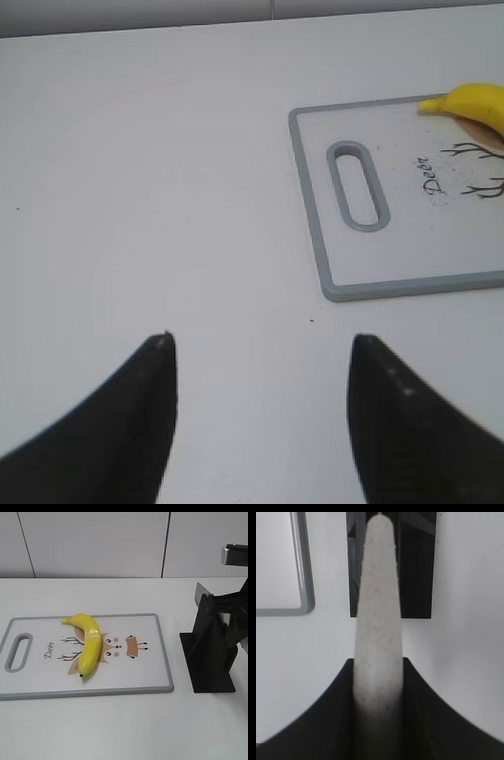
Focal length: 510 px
How much farther forward along the gripper's pointing direction is the board located at (386, 253) than the fingertips?
A) 188 millimeters
B) 273 millimeters
C) 395 millimeters
D) 130 millimeters
Answer: B) 273 millimeters
